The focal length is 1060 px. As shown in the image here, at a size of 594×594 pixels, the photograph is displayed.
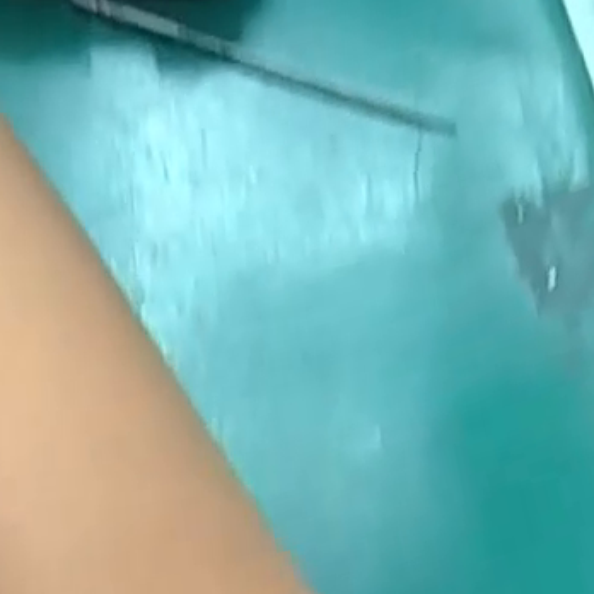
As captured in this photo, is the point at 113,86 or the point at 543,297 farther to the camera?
the point at 113,86

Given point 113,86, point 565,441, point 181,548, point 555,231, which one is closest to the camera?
point 181,548

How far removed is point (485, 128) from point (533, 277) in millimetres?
41

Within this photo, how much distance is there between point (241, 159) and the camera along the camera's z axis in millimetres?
240

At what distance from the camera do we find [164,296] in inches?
8.89

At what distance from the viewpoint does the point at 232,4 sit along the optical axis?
25.9cm

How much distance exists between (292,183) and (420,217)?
3.0 cm

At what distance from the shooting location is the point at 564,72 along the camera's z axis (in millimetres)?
250

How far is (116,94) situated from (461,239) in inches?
3.51

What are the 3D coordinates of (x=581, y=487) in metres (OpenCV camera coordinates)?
(0.053, 0.035, 0.198)

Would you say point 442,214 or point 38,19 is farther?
point 38,19

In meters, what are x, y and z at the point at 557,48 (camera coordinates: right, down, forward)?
(0.063, -0.060, 0.255)

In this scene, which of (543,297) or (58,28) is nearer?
(543,297)

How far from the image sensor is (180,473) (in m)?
0.153

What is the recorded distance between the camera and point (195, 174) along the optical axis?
238 millimetres

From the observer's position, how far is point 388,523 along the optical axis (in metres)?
0.196

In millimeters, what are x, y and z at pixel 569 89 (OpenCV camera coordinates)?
(64, -49, 247)

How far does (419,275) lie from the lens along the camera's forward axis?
8.79 inches

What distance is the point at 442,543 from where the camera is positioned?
7.64 inches

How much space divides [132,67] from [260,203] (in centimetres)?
5.2

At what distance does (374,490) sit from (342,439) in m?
0.012

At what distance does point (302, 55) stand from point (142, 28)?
0.133 ft

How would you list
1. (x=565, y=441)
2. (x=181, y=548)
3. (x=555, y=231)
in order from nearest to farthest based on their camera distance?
(x=181, y=548) < (x=565, y=441) < (x=555, y=231)
